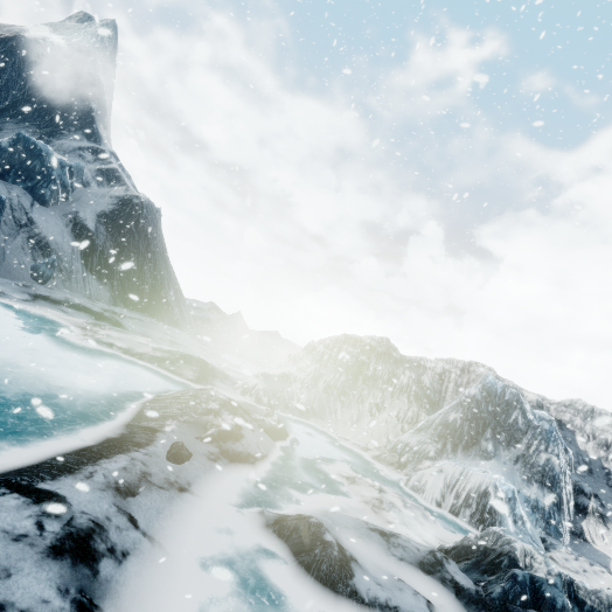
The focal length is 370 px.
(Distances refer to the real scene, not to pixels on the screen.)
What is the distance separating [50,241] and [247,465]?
26.4 meters

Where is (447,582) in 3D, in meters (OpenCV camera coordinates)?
(2.53, 4.94, 6.37)

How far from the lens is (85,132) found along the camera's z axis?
41.4 m

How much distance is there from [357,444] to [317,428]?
6.34ft

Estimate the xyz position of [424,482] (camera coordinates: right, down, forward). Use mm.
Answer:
(3822, 5760, 11752)

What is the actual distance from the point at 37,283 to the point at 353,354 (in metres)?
20.6

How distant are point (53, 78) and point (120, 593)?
5651 centimetres

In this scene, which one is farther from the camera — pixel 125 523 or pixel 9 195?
pixel 9 195

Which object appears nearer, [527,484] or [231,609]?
[231,609]

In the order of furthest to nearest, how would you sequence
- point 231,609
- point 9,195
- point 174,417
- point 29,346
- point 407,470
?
point 9,195 > point 407,470 > point 29,346 > point 174,417 > point 231,609

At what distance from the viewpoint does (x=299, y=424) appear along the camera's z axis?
1570cm

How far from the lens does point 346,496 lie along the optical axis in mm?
9077

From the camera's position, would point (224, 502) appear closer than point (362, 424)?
Yes

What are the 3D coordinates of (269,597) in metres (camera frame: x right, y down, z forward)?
(-0.50, 3.95, 4.78)

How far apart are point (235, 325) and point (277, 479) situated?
126 feet

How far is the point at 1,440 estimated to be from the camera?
591cm

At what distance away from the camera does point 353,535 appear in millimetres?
6920

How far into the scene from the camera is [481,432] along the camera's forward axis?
16057 mm

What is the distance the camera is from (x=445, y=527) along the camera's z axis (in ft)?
34.2

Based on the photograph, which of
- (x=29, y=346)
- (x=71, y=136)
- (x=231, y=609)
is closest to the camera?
(x=231, y=609)

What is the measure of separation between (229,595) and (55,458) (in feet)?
10.8

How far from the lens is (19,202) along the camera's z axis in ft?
88.5

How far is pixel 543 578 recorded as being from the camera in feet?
20.3
